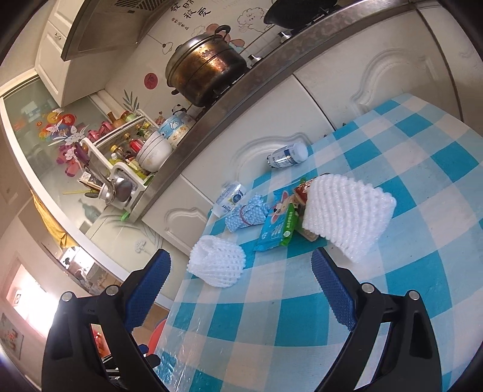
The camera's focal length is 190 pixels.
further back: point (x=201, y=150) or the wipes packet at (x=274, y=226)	Point (x=201, y=150)
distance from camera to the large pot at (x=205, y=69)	459 millimetres
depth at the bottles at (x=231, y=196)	437 millimetres
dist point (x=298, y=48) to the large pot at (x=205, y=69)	327 millimetres
